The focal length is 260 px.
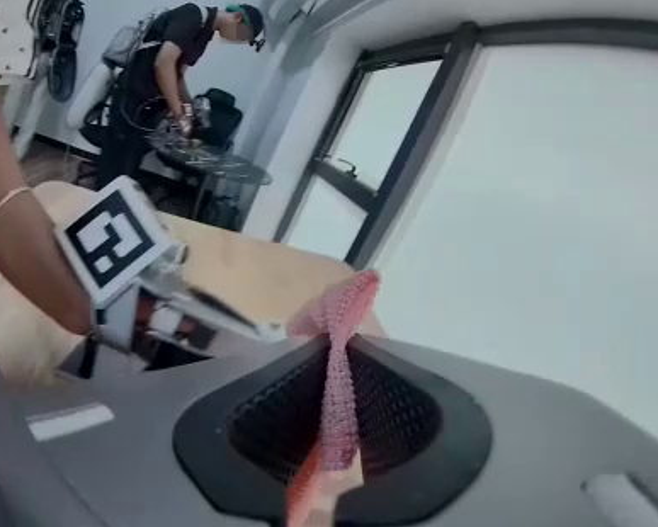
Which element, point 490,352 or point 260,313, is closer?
point 260,313

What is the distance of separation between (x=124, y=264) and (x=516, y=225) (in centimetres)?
86.3

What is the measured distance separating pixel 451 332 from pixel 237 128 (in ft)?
8.049

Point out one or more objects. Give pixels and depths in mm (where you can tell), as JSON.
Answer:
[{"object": "cloth", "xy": [339, 376], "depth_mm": 103}, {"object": "person", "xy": [174, 68]}]

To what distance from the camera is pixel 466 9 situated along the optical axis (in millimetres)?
602

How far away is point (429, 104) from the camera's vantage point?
856mm

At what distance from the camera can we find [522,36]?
21.26 inches

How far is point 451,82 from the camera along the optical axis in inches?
31.24

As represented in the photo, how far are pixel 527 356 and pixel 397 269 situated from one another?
57.8 cm

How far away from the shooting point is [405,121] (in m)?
1.083

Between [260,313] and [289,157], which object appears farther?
[289,157]

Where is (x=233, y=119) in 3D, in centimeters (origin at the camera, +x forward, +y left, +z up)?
(214.3, 94.9, 135.9)

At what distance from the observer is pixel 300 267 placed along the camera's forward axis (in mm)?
630

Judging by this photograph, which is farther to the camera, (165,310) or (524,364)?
(524,364)

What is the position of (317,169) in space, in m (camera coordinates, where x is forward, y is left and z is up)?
(1.723, 0.088, 0.665)

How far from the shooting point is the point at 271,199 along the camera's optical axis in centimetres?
187.4

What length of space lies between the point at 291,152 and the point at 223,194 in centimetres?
99.7

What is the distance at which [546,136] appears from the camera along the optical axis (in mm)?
561
